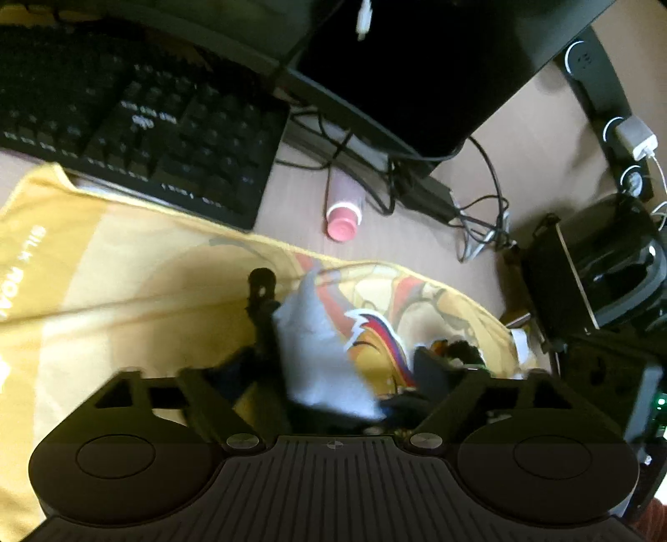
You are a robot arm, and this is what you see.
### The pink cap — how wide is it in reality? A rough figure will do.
1 inch

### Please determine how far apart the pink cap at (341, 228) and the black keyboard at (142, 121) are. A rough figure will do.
8 inches

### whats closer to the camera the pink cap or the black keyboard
the black keyboard

